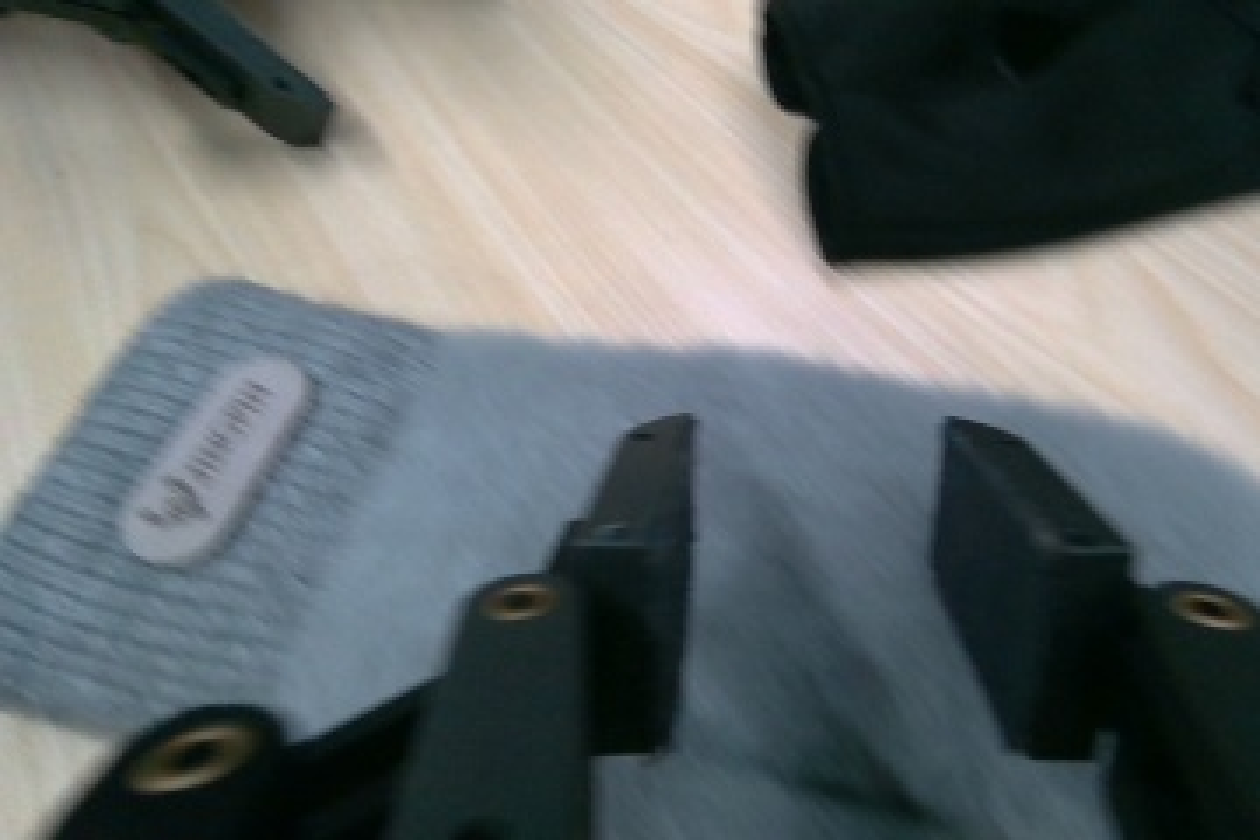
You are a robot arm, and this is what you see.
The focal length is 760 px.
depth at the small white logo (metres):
0.153
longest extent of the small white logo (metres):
0.048
